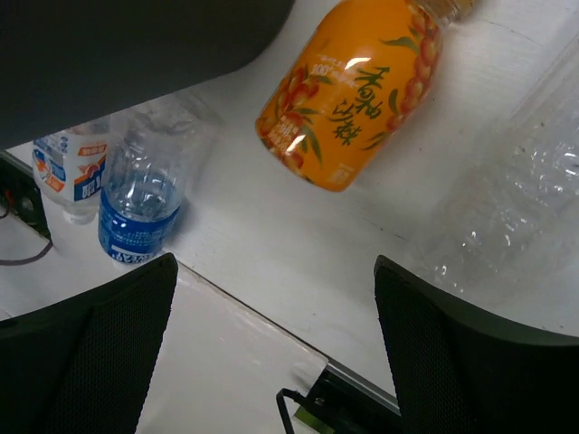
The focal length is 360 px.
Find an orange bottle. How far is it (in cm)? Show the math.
Location: (353, 90)
Endpoints: (311, 38), (416, 107)
Size in pixels = √((416 − 311)² + (107 − 38)²) = 126 px
True size ≈ 5.8 cm
Depth = focal length × true size / size in pixels = 360 × 5.8 / 126 = 16.6 cm
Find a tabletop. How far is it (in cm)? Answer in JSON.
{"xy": [253, 303], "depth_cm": 36.0}
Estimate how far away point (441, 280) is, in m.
0.25
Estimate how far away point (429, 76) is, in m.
0.16
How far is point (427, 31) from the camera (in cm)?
14.6
